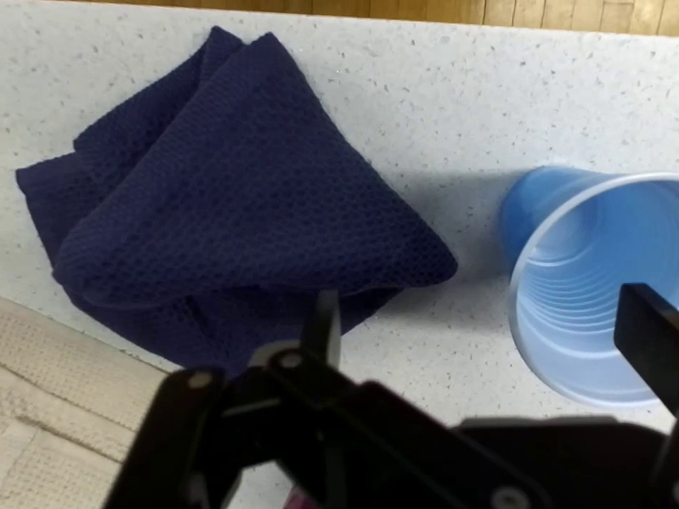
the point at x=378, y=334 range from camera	13.0 inches
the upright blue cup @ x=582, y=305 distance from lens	9.8 inches
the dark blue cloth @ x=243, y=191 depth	9.9 inches
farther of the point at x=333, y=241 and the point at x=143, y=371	the point at x=143, y=371
